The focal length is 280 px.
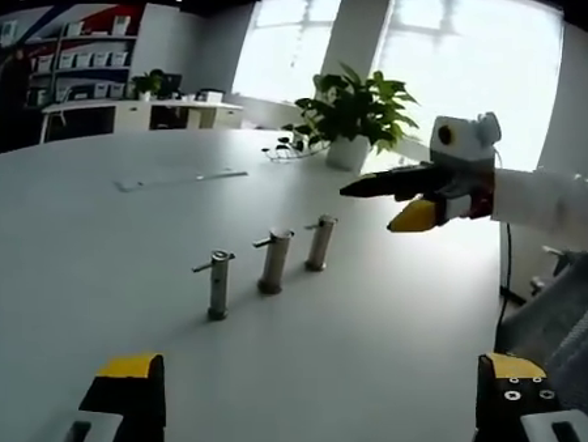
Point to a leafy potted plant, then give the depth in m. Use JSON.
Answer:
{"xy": [353, 115], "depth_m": 0.820}

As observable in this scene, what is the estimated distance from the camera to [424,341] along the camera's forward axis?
9.67 inches

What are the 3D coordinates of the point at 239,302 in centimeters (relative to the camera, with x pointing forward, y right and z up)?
(25.4, -5.3, -7.8)

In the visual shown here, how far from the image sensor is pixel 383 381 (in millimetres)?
196

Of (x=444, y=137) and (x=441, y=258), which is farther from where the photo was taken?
(x=441, y=258)

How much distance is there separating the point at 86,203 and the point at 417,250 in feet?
1.854

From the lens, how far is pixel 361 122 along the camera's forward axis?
78.5cm

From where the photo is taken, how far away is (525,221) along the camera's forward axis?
0.247 m

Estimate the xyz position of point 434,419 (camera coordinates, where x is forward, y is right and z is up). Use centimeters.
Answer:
(16.0, 11.1, -15.9)

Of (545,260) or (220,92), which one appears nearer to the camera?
(545,260)

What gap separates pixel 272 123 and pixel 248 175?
313.8 cm

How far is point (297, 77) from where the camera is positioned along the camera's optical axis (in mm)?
3189

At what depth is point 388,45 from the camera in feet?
7.455

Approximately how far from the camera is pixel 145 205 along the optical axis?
15.34 inches

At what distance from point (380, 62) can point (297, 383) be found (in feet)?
9.611

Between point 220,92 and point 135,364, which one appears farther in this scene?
point 220,92

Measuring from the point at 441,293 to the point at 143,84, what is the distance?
3.384 metres

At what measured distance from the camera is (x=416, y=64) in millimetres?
2151
